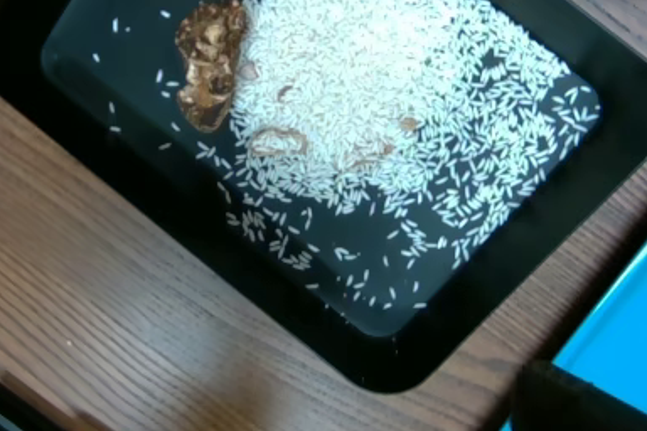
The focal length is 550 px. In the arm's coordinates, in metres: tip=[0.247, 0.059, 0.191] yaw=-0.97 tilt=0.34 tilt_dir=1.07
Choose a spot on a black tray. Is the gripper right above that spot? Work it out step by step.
Black tray: at (384, 349)
Going straight down, the gripper lands at: (313, 201)
Offset right in the picture ≈ 0.040 m
Offset up in the picture ≈ -0.077 m
Picture right, in the arm's axes = (cos(yaw), sin(yaw)) = (cos(-0.97), sin(-0.97)) = (0.565, -0.825)
Picture up, in the arm's axes = (-sin(yaw), cos(yaw)) = (0.825, 0.565)
Move = offset right × picture right + offset up × picture up = 0.040 × (0.565, -0.825) + (-0.077) × (0.825, 0.565) = (-0.041, -0.077) m
Goal = tip + move = (0.247, 0.059) + (-0.041, -0.077) = (0.206, -0.018) m
Length of the move = √((-0.041)² + (-0.077)²) = 0.087 m
Lined up (within 0.02 m)? 0.087 ≥ 0.02, so no
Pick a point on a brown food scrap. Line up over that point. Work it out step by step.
Brown food scrap: at (213, 27)
Going straight down, the gripper lands at: (313, 201)
Offset right in the picture ≈ -0.047 m
Offset up in the picture ≈ 0.084 m
Picture right, in the arm's axes = (cos(yaw), sin(yaw)) = (cos(-0.97), sin(-0.97)) = (0.565, -0.825)
Picture up, in the arm's axes = (-sin(yaw), cos(yaw)) = (0.825, 0.565)
Move = offset right × picture right + offset up × picture up = -0.047 × (0.565, -0.825) + 0.084 × (0.825, 0.565) = (0.043, 0.086) m
Goal = tip + move = (0.247, 0.059) + (0.043, 0.086) = (0.290, 0.145) m
Length of the move = √(0.043² + 0.086²) = 0.096 m
Lined up before the move (within 0.02 m)? 0.096 ≥ 0.02, so no
